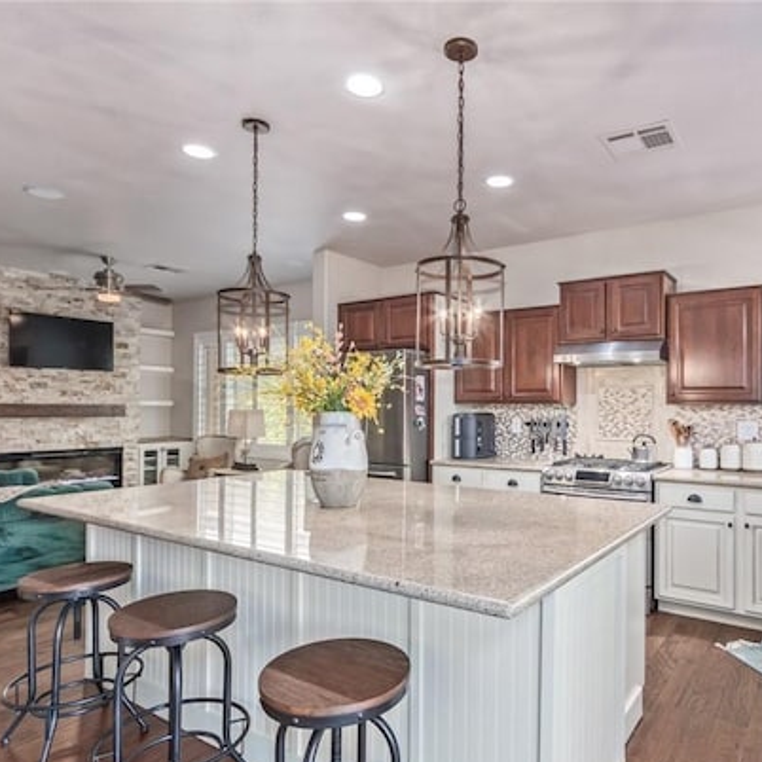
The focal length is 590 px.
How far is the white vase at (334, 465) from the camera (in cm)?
231.4
